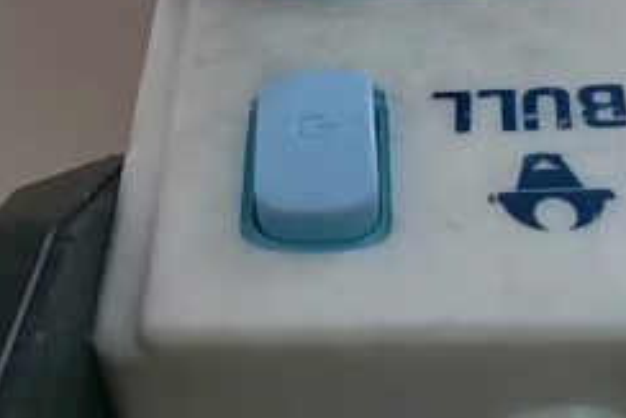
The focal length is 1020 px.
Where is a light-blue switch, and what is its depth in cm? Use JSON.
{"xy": [314, 160], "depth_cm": 8.7}
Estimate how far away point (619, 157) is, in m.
0.09
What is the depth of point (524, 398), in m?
0.08
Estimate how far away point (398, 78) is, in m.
0.10
